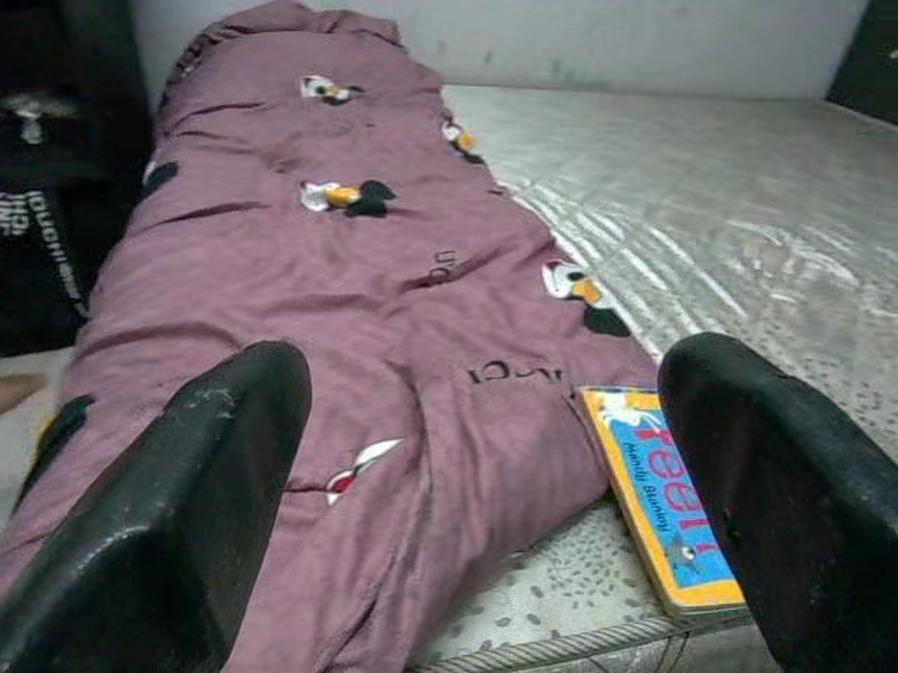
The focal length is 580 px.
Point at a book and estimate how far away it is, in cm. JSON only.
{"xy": [691, 574], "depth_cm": 32.4}
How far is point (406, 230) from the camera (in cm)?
65.3
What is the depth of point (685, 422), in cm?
9.5
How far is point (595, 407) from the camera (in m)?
0.41
